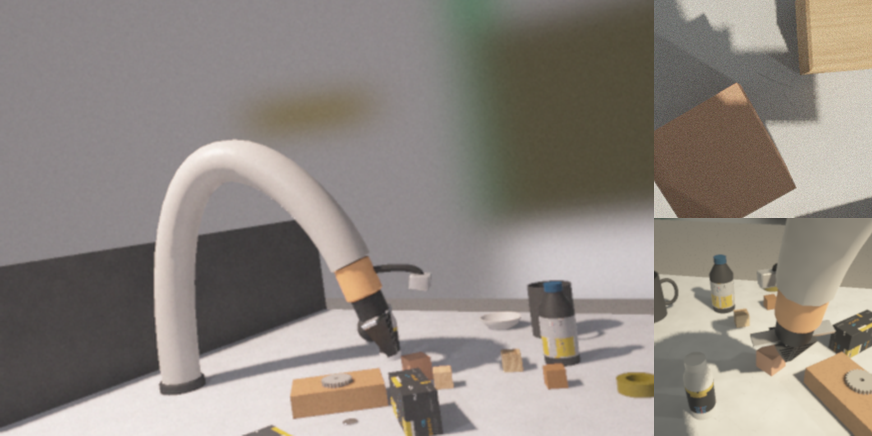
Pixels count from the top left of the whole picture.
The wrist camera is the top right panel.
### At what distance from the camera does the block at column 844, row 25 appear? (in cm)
around 12.9 cm

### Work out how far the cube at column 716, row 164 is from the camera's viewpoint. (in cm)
around 11.9 cm

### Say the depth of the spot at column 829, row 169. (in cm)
around 16.1 cm

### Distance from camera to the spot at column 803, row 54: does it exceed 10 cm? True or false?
true

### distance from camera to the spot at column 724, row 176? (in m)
around 0.119 m

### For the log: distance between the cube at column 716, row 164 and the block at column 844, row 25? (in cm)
around 6.4 cm

